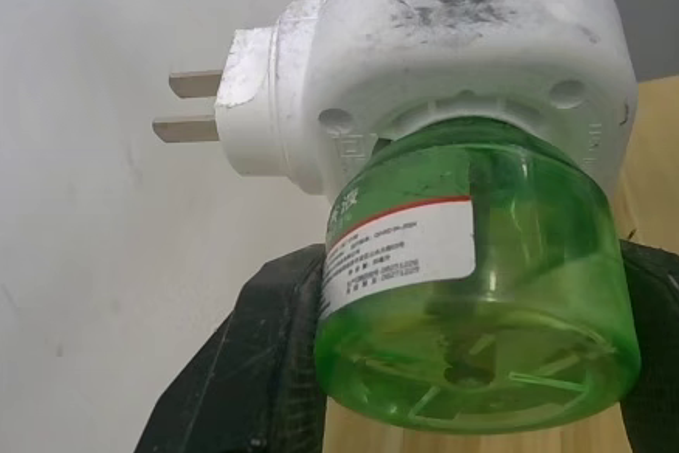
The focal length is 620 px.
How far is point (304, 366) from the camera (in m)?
0.073
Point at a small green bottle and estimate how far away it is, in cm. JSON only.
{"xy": [475, 315], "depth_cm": 6.7}
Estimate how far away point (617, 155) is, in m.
0.102
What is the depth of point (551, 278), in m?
0.070
